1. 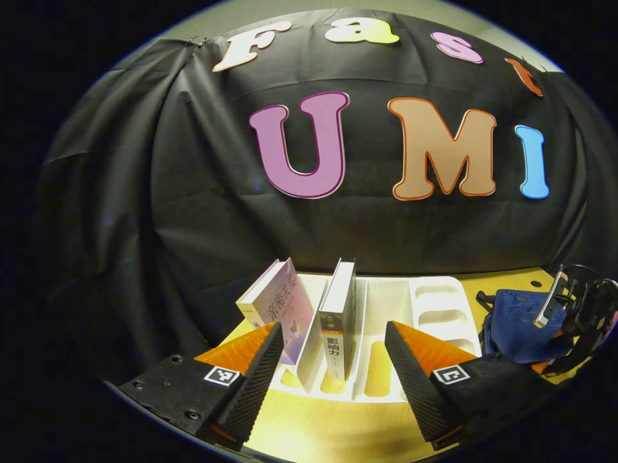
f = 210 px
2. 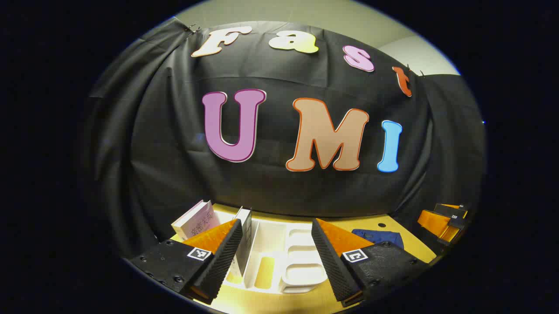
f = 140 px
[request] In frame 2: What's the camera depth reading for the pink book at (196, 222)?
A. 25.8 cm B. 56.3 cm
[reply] A.
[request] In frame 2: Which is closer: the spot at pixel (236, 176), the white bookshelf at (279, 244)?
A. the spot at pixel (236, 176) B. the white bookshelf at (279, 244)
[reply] B.
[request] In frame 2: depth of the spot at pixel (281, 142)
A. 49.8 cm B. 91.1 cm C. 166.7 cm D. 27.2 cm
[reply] A.
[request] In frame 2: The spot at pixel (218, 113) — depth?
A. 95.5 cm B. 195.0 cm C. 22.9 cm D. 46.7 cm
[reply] D.
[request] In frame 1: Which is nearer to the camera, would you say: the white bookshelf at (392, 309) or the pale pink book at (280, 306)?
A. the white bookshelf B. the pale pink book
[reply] B.
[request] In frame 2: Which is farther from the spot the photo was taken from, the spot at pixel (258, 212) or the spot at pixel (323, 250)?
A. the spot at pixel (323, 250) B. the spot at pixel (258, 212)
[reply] B.
